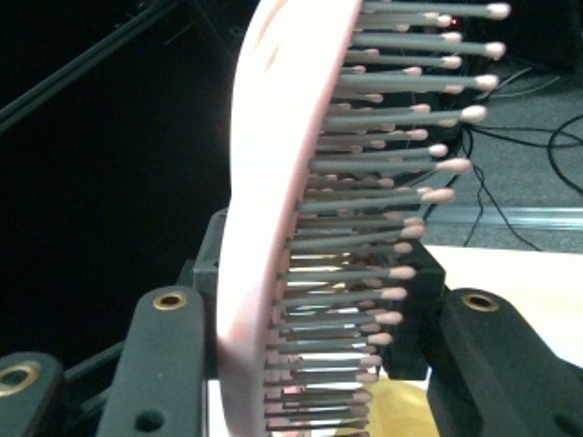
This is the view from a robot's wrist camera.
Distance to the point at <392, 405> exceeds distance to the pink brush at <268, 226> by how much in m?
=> Roughly 0.173 meters.
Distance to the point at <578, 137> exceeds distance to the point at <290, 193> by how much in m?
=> Roughly 1.233 meters.
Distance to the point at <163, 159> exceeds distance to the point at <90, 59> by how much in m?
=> Roughly 0.175 meters.
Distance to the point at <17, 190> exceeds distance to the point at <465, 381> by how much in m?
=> Roughly 0.820 meters.
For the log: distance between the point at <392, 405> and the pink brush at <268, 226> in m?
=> Roughly 0.214 meters.
